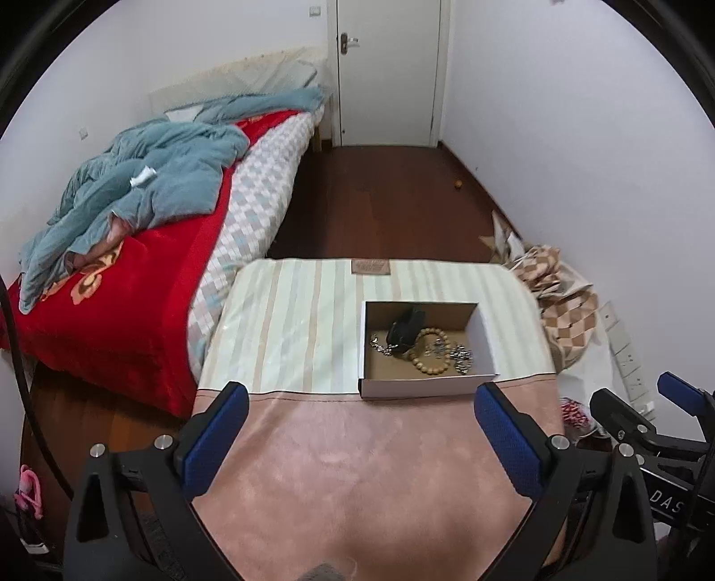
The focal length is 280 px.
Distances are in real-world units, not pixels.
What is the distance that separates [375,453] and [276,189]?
0.731 metres

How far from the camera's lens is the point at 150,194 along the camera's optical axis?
0.546 m

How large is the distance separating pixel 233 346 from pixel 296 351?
112 millimetres

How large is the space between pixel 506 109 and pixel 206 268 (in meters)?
1.555

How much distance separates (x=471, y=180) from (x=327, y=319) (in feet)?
5.580

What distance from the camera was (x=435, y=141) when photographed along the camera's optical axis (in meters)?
2.098

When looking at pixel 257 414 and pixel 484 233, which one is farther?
pixel 484 233

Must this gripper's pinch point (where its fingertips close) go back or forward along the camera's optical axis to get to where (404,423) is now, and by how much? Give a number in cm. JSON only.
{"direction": "forward", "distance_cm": 21.7}

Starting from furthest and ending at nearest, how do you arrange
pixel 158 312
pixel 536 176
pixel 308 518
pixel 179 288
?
pixel 536 176 > pixel 179 288 > pixel 158 312 > pixel 308 518

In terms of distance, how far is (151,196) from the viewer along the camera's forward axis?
1.798 feet

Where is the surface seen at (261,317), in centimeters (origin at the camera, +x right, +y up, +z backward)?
(-16.9, -2.5, -45.4)

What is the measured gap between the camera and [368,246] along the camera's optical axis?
4.145 ft

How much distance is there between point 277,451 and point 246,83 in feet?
7.622

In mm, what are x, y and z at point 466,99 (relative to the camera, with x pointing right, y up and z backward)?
(753, 1437, -1428)

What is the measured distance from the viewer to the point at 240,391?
103 mm

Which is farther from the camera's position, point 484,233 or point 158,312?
point 484,233

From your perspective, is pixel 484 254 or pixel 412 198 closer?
pixel 484 254

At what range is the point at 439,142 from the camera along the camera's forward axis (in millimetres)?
2093

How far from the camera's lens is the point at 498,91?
103.7cm

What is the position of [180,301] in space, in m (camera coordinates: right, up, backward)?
(-0.316, 0.005, -0.409)

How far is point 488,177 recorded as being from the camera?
144.1 centimetres

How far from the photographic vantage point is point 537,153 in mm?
917

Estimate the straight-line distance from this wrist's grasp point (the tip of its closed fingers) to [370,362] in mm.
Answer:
280

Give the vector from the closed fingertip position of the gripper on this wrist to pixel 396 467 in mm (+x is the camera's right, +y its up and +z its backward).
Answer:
(49, -179, -179)

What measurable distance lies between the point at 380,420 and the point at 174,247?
1.772ft

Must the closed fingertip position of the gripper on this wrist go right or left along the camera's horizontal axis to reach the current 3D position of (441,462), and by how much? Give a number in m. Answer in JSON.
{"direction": "right", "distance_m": 0.109}

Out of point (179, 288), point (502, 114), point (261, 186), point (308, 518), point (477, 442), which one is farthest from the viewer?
point (502, 114)
